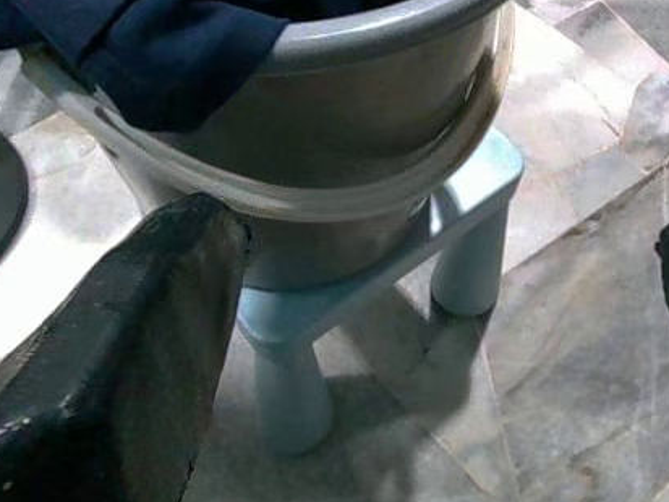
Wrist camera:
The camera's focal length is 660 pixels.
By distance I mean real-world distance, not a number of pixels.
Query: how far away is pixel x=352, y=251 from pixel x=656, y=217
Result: Around 58.1 cm.
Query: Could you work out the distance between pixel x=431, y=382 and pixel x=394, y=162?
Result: Just about 46.6 cm.
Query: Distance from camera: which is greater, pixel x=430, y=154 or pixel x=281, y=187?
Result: Looks like pixel x=430, y=154.
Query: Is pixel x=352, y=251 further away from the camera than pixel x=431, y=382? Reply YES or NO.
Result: NO.
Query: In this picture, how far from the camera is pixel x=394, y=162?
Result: Somewhere near 35.0 cm.
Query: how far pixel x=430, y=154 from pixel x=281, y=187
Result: Somewhere around 10.6 cm.
